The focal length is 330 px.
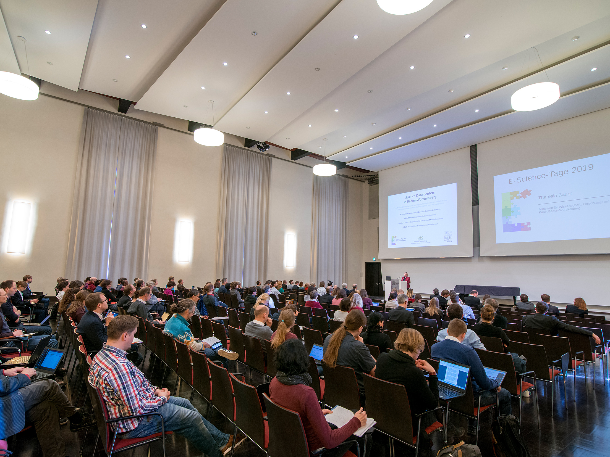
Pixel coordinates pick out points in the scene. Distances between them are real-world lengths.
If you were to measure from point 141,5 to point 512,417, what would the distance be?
8.67m

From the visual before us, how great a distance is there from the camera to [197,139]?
9.68 m

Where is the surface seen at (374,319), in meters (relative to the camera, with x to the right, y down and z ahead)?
(0.73, 0.96, 3.56)

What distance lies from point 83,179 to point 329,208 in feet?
36.5

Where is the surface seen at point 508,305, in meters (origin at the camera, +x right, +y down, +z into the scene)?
(7.20, 2.73, 12.07)

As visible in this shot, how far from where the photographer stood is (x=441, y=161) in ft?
47.1

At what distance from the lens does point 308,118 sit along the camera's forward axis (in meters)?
11.4

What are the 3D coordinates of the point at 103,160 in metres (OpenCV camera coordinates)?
(-6.90, -2.34, 11.12)

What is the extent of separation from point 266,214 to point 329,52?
8.55 m

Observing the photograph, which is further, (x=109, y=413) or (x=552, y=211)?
(x=552, y=211)

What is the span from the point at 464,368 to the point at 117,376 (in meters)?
2.65

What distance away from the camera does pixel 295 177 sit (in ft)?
54.4

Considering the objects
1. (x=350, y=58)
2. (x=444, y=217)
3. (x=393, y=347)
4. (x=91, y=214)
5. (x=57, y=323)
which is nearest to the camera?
(x=393, y=347)

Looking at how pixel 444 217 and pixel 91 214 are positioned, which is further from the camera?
pixel 444 217

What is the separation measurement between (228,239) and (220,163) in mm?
3240

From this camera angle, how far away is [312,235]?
17.0 meters

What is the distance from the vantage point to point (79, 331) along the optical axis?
3764mm

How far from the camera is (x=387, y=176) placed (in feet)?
53.8

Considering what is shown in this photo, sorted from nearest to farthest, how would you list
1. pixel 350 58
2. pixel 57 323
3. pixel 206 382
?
1. pixel 206 382
2. pixel 57 323
3. pixel 350 58

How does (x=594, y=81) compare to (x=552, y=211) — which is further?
(x=552, y=211)

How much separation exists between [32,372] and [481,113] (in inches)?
494

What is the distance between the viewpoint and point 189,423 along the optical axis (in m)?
2.38

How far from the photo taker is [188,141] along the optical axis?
13.2 m
